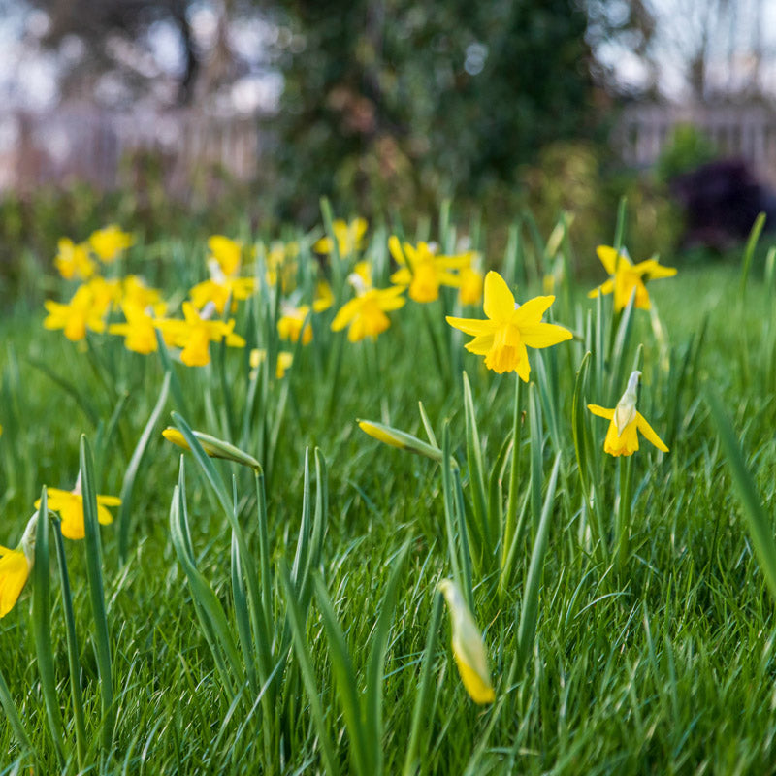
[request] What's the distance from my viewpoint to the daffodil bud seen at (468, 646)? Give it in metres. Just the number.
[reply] 0.479
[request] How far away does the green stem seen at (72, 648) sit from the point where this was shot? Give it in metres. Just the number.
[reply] 0.577
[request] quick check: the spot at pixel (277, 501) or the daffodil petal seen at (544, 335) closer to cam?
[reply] daffodil petal seen at (544, 335)
